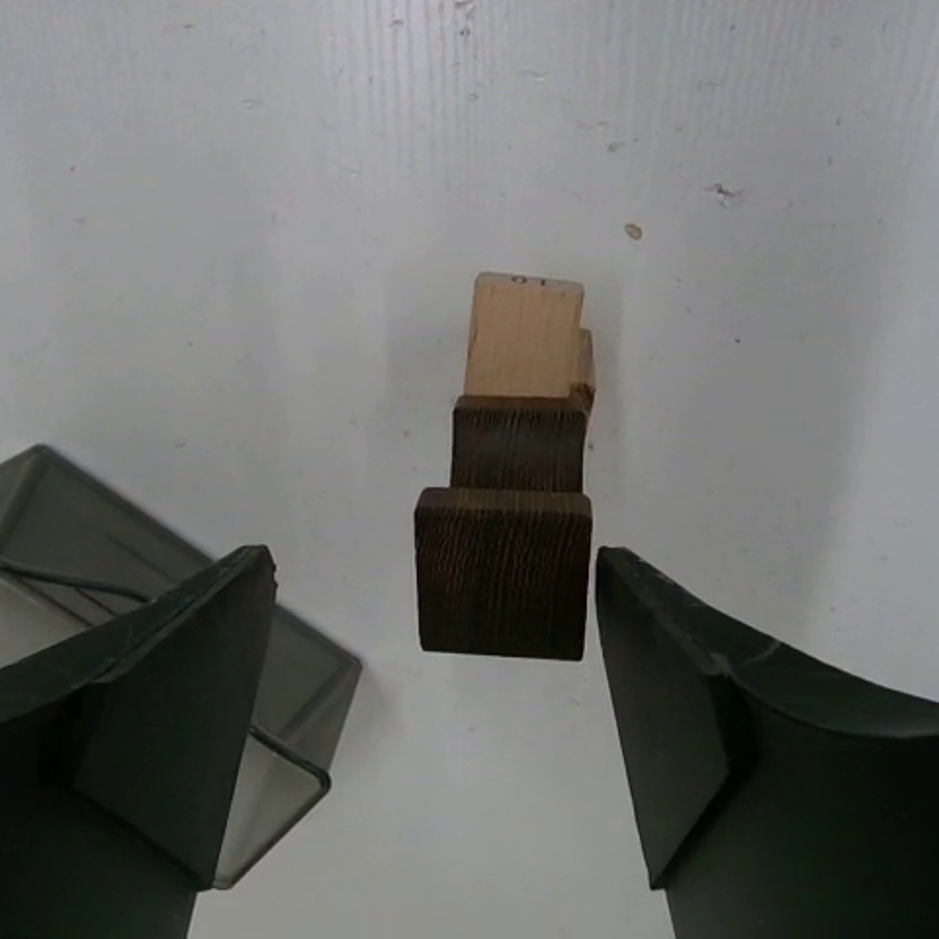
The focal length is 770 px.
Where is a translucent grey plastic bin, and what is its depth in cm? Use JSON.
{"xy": [30, 556], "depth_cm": 24.7}
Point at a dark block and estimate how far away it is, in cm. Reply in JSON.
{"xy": [499, 556], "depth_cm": 12.9}
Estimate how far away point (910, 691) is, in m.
0.284
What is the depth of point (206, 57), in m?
0.223
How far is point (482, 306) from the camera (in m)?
0.170
